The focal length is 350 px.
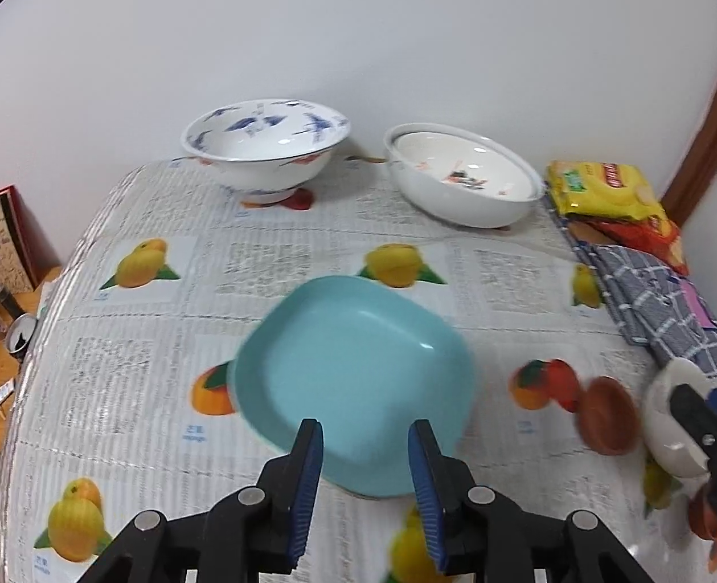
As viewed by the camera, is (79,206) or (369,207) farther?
(79,206)

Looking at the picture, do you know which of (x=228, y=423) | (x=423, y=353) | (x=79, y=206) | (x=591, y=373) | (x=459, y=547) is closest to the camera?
(x=459, y=547)

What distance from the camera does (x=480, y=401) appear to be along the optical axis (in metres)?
0.247

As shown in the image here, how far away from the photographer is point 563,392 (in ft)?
0.857

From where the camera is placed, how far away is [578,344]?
0.300 m

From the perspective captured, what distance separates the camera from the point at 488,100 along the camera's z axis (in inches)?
16.86

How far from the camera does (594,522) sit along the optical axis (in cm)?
5.3

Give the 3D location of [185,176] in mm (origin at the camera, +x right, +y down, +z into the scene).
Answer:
(-225, -158, 404)

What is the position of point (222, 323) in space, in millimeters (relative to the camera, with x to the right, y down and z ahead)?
(-108, 23, 264)

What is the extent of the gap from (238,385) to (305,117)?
1.158 ft

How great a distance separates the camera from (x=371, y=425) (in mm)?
212

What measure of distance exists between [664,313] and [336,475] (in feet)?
1.226

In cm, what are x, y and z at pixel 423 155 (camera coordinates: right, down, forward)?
(8.6, -18.6, 44.4)

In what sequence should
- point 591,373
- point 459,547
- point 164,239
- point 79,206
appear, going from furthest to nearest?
point 79,206 > point 164,239 > point 591,373 > point 459,547

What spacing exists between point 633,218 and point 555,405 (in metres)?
0.346

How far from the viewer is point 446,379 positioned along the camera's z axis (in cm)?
23.2

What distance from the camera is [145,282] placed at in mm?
282

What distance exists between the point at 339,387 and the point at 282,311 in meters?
0.064

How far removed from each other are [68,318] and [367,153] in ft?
1.402

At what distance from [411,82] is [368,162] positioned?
0.131m

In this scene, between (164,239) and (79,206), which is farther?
(79,206)

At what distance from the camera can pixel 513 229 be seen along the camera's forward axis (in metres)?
0.414

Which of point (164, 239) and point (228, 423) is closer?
point (228, 423)
